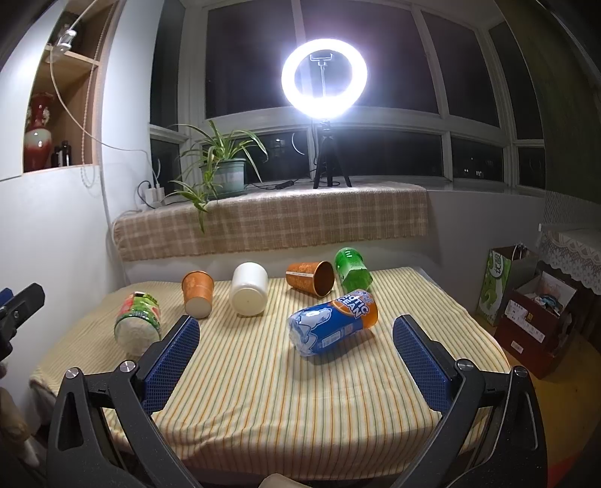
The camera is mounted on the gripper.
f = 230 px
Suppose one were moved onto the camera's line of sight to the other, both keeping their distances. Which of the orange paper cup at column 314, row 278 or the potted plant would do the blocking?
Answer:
the orange paper cup
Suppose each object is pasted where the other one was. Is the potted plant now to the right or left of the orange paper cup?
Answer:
right
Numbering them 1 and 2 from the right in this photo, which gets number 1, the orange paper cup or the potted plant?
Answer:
the orange paper cup
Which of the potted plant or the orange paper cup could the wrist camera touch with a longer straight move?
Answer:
the potted plant
